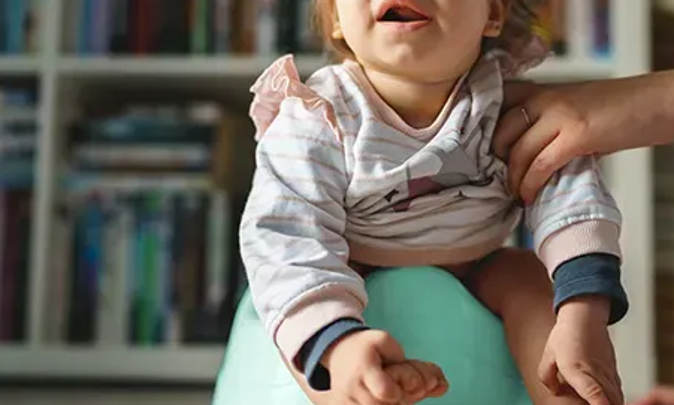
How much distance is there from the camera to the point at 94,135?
5.18ft

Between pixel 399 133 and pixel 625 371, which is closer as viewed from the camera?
pixel 399 133

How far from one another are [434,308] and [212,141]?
0.87 metres

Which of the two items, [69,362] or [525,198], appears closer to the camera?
[525,198]

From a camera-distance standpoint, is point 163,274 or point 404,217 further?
point 163,274

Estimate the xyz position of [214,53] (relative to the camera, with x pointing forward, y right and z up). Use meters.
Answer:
(1.57, -0.19, 0.23)

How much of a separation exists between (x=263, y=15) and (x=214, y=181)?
0.27m

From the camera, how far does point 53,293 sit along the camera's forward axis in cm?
155

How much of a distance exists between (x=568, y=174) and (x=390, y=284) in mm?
159

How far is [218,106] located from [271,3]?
25 centimetres

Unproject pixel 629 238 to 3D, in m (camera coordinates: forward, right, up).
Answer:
(1.44, 0.42, -0.05)

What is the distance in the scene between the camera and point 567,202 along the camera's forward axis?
0.74 m

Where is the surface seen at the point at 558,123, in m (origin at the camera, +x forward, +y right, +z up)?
(0.75, 0.17, 0.06)

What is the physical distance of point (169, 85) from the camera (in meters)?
1.69

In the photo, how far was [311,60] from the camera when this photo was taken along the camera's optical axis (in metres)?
1.51

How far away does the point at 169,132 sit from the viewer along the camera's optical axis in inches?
61.5

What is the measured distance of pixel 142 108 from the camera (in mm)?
1599

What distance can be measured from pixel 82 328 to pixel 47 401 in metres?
0.24

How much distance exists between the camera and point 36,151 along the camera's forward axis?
1.57 m

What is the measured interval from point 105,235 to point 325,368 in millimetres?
976

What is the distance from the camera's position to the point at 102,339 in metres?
1.55
